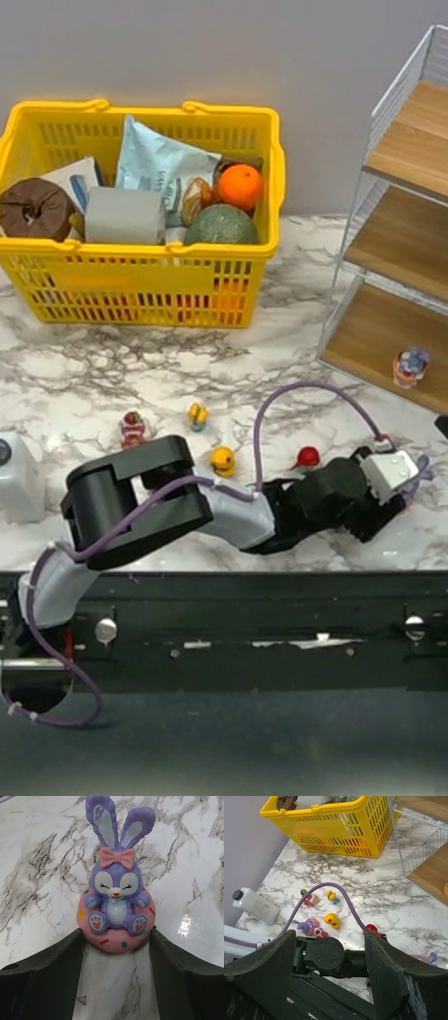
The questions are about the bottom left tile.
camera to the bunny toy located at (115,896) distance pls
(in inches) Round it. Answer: 5 in
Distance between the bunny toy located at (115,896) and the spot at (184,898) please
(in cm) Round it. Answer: 8 cm
